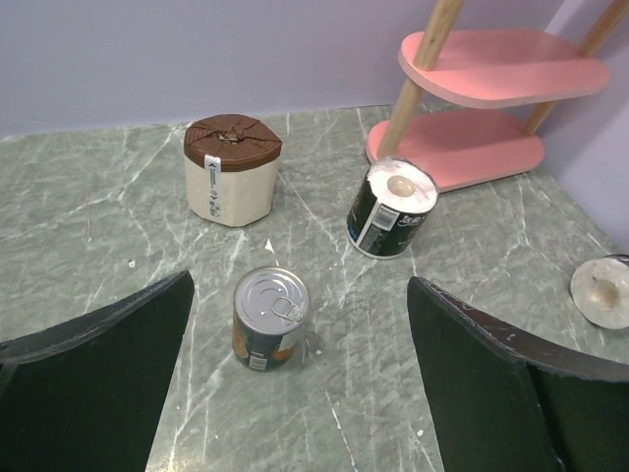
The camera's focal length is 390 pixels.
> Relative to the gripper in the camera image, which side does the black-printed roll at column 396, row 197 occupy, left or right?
Right.
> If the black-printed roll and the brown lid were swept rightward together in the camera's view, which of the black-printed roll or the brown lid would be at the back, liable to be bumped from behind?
The brown lid.
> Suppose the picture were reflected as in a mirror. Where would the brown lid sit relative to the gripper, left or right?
Right.
